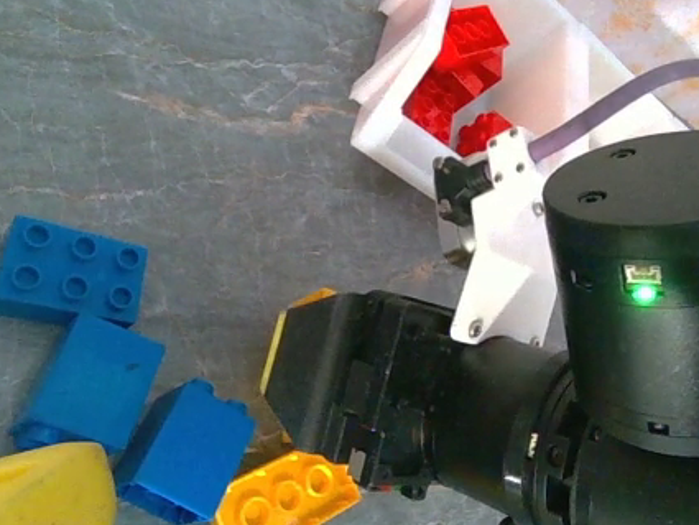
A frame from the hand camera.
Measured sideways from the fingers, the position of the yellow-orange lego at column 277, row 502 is 0.059 m to the left.
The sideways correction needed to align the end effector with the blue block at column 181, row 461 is 0.084 m to the left.
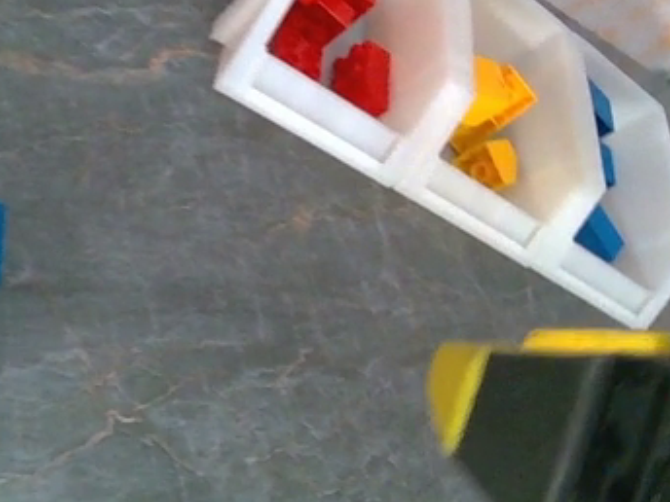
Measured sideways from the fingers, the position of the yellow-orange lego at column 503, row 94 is 0.123 m to the right.
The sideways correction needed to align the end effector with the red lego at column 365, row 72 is 0.034 m to the right.
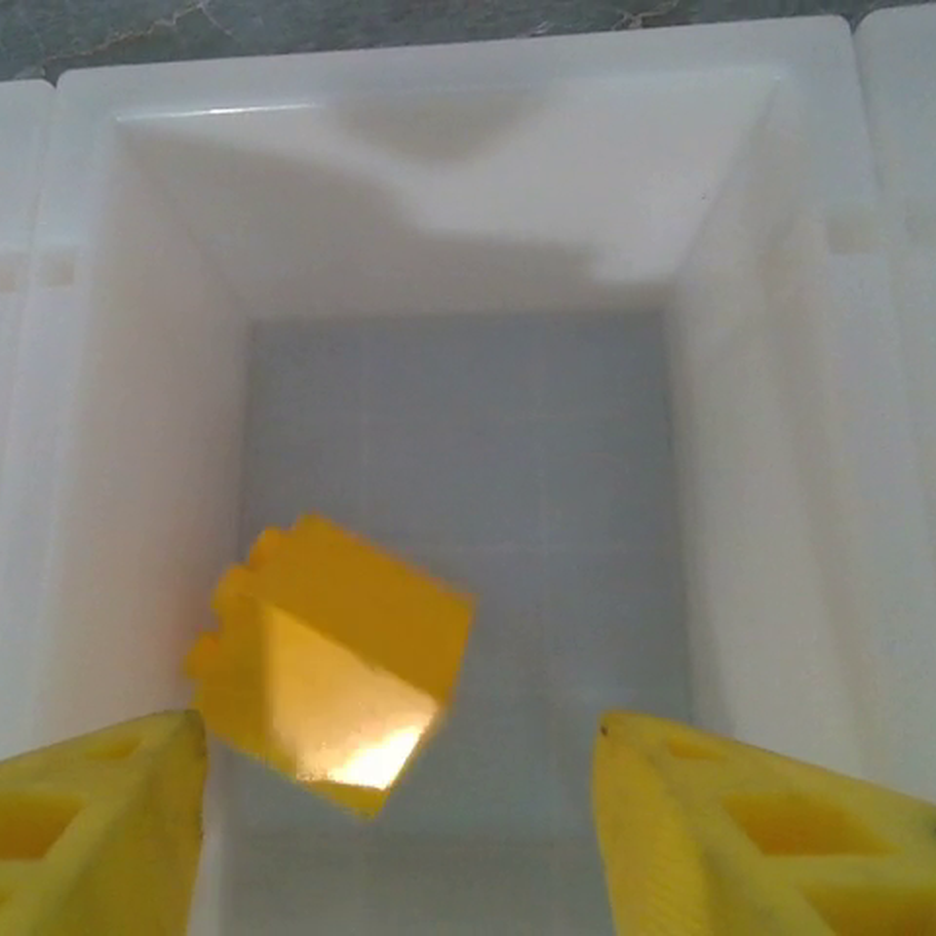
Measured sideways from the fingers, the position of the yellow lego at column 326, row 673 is 0.013 m to the left.
